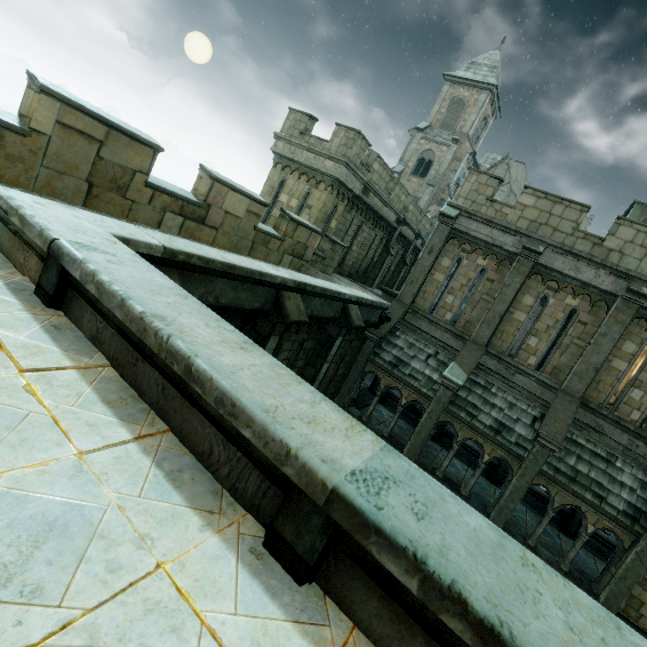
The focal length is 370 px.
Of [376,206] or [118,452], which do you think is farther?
[376,206]

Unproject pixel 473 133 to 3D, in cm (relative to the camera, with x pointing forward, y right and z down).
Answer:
(3597, 1546, -1955)

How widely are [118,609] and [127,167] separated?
8.38 metres

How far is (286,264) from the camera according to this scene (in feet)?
45.1

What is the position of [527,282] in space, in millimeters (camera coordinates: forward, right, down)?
(12518, 7213, -1448)

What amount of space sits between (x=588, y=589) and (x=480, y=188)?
13.0 meters

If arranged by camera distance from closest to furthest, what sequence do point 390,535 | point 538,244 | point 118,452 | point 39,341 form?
point 390,535
point 118,452
point 39,341
point 538,244

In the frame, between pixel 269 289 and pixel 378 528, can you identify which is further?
pixel 269 289

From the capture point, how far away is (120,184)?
25.9 feet

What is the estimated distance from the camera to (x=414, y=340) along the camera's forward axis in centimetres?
1402

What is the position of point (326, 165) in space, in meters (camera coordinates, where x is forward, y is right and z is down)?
(15.22, 0.15, -6.74)

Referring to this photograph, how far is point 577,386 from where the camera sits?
1150 centimetres

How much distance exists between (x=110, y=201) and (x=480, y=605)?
9043 millimetres

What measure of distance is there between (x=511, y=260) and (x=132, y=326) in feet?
42.9

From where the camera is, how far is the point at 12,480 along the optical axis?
6.01 ft

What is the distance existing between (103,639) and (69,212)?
436 centimetres

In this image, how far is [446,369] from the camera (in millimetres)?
12488

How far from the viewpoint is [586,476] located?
1070 centimetres

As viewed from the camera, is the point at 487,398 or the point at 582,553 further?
the point at 582,553

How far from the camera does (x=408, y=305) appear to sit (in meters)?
14.3

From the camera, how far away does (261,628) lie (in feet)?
5.65

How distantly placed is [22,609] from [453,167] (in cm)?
4057

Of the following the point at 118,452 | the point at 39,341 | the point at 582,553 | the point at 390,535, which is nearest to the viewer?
the point at 390,535
